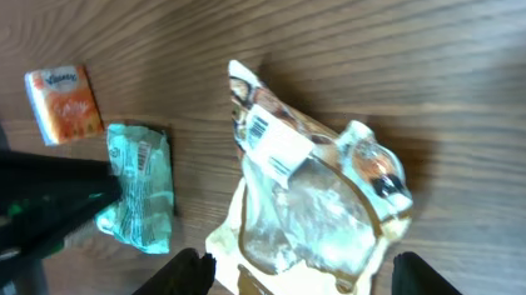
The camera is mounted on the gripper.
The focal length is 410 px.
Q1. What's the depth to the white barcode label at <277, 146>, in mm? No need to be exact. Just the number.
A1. 268

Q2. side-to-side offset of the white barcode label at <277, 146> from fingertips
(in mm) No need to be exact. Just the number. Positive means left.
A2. +22

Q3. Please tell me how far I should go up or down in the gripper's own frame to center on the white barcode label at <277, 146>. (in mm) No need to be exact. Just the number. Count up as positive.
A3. -55

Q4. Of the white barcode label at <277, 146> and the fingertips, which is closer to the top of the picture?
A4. the white barcode label at <277, 146>

